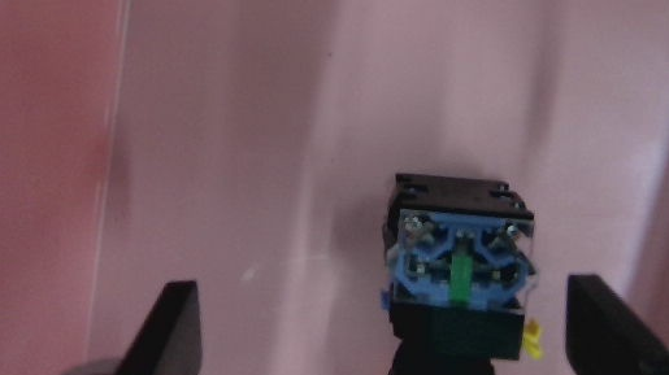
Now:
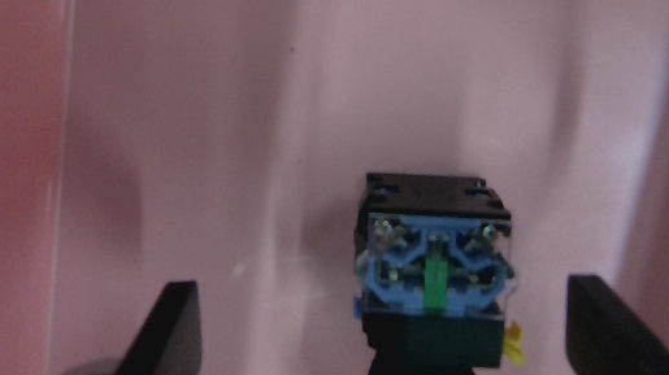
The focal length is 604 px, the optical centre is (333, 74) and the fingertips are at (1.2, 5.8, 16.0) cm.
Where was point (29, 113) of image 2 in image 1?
[83, 113]
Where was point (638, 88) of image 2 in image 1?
[655, 101]
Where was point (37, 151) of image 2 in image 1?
[88, 151]
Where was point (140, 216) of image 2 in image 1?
[179, 214]
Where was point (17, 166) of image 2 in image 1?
[71, 165]
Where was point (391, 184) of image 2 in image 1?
[420, 184]
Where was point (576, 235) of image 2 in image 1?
[593, 239]
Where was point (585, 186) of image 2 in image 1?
[602, 193]
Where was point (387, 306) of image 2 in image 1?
[414, 297]
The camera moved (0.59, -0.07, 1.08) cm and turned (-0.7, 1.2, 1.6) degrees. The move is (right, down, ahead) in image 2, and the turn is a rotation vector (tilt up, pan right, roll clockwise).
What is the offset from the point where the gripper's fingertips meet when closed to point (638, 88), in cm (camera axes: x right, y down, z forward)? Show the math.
In image 1: (655, 101)
Lens distortion: small
With the camera's turn undone = (655, 101) rotated by (0.7, -1.2, -1.6) degrees = (639, 85)
Shift in y = 85 - 88 = -3 px, too small to triangulate
Depth ≈ 15.8 cm
Right of the camera = (x - centre x) · depth / focal length = (638 - 333) · 15.8 / 604 = 8.0 cm
Down from the camera = (y - centre y) · depth / focal length = (88 - 74) · 15.8 / 604 = 0.4 cm
Offset = (right, down, depth) - fingertips = (8.0, 0.4, 15.8) - (1.2, 5.8, 16.0) = (6.8, -5.4, -0.2) cm
Between the fingers? no
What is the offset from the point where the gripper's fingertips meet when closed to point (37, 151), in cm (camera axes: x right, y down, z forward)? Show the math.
In image 1: (88, 151)
Lens distortion: small
With the camera's turn undone = (88, 151) rotated by (0.7, -1.2, -1.6) degrees = (76, 151)
Shift in x = 76 - 37 = 39 px
Pixels from centre = 76 - 333 = -257 px
Depth = (focal length · move right - pixels from centre · move ahead) / shift = (604 · 0.59 - (-257) · 1.08) / 39 = (356.36 - (-277.56)) / 39 = 633.92 / 39 = 16.3 cm
Right of the camera = (x - centre x) · depth / focal length = (37 - 333) · 16.3 / 604 = -8.0 cm
Down from the camera = (y - centre y) · depth / focal length = (151 - 74) · 16.3 / 604 = 2.1 cm
Offset = (right, down, depth) - fingertips = (-8.0, 2.1, 16.3) - (1.2, 5.8, 16.0) = (-9.2, -3.7, 0.3) cm
Between the fingers? no
